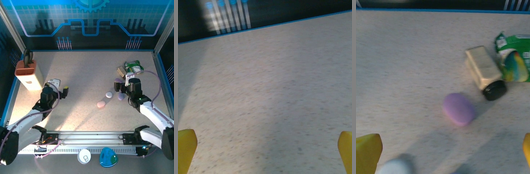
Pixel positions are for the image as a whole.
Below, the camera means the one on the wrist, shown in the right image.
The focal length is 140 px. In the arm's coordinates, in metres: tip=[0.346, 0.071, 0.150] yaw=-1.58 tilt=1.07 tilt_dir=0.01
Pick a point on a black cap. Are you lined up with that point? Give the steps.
Black cap: pixel (494, 90)
Going straight down, the gripper lands at: (455, 166)
Offset right in the image ≈ 0.069 m
Offset up in the image ≈ 0.108 m
Image right, in the arm's axes = (cos(yaw), sin(yaw)) = (cos(-1.58), sin(-1.58)) = (-0.009, -1.000)
Image up, in the arm's axes = (-sin(yaw), cos(yaw)) = (1.000, -0.009)
Move = offset right × image right + offset up × image up = 0.069 × (-0.009, -1.000) + 0.108 × (1.000, -0.009) = (0.107, -0.070) m
Goal = tip + move = (0.346, 0.071) + (0.107, -0.070) = (0.453, 0.001) m
Length of the move = √(0.107² + (-0.070)²) = 0.128 m
Lined up (within 0.02 m)? 0.128 ≥ 0.02, so no
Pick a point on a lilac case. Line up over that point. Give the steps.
Lilac case: pixel (459, 108)
Going straight down, the gripper lands at: (455, 166)
Offset right in the image ≈ 0.008 m
Offset up in the image ≈ 0.081 m
Image right, in the arm's axes = (cos(yaw), sin(yaw)) = (cos(-1.58), sin(-1.58)) = (-0.009, -1.000)
Image up, in the arm's axes = (-sin(yaw), cos(yaw)) = (1.000, -0.009)
Move = offset right × image right + offset up × image up = 0.008 × (-0.009, -1.000) + 0.081 × (1.000, -0.009) = (0.081, -0.009) m
Goal = tip + move = (0.346, 0.071) + (0.081, -0.009) = (0.427, 0.062) m
Length of the move = √(0.081² + (-0.009)²) = 0.081 m
Lined up before moving (within 0.02 m)? 0.081 ≥ 0.02, so no
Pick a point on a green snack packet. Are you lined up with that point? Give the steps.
Green snack packet: pixel (529, 62)
Going straight down, the gripper lands at: (455, 166)
Offset right in the image ≈ 0.150 m
Offset up in the image ≈ 0.177 m
Image right, in the arm's axes = (cos(yaw), sin(yaw)) = (cos(-1.58), sin(-1.58)) = (-0.009, -1.000)
Image up, in the arm's axes = (-sin(yaw), cos(yaw)) = (1.000, -0.009)
Move = offset right × image right + offset up × image up = 0.150 × (-0.009, -1.000) + 0.177 × (1.000, -0.009) = (0.176, -0.152) m
Goal = tip + move = (0.346, 0.071) + (0.176, -0.152) = (0.522, -0.081) m
Length of the move = √(0.176² + (-0.152)²) = 0.233 m
Lined up (within 0.02 m)? 0.233 ≥ 0.02, so no
